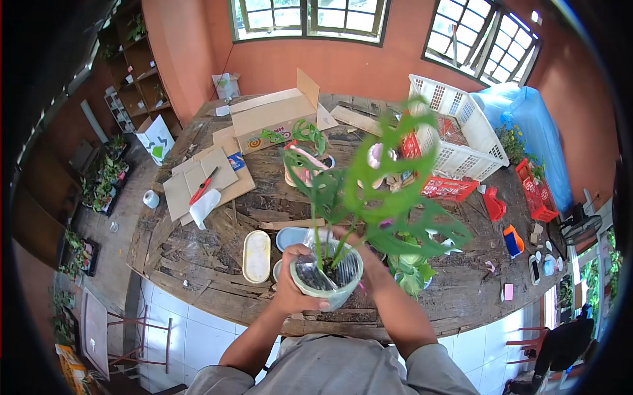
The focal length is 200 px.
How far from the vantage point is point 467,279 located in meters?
0.59

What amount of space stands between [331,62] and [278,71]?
630mm

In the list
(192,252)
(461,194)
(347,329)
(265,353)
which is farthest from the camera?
(461,194)

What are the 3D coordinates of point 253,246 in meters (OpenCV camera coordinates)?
(-0.209, 0.129, 0.609)

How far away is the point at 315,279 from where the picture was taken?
285mm

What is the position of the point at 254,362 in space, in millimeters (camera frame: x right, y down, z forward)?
(-123, 298, 282)

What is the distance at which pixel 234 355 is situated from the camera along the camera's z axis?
0.906 ft

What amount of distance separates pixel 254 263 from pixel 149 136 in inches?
62.68

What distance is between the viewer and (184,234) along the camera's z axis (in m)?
0.63

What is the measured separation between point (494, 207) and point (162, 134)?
2.42 meters

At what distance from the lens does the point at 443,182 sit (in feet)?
2.25

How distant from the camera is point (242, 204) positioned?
0.70 metres

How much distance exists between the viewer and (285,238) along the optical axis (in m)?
0.63

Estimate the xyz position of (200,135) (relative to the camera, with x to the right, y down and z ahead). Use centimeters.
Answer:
(-61.9, -36.5, 87.2)

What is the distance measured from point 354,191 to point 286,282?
0.19 m

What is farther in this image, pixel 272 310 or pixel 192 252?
pixel 192 252

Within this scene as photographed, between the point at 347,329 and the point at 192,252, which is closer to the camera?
the point at 347,329

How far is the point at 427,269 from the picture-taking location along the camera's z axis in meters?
0.53

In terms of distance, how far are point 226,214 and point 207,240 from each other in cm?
11.7

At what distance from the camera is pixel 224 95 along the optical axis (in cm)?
174.2

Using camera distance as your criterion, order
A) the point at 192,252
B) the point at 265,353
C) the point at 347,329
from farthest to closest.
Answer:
the point at 192,252
the point at 347,329
the point at 265,353

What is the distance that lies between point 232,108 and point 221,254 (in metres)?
0.62

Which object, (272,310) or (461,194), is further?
(461,194)
